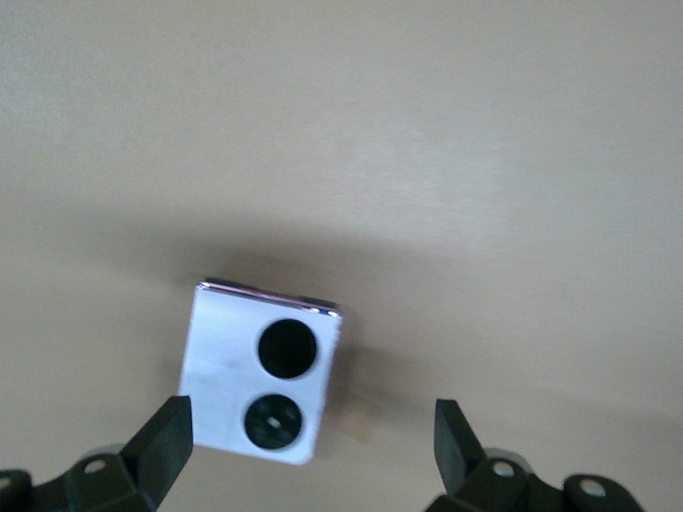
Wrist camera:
The z-distance from the camera to point column 70, row 447 is 23.2 centimetres.
The z-distance from the camera to the lavender phone at pixel column 261, row 371 is 19.2 centimetres.
The z-distance from the camera to point column 121, row 143 is 21.4 centimetres.
The z-distance from the camera to point column 599, row 173 is 21.4 centimetres.
